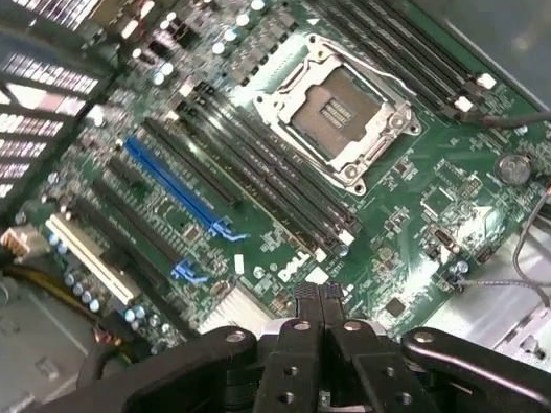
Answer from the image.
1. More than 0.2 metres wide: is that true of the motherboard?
Yes.
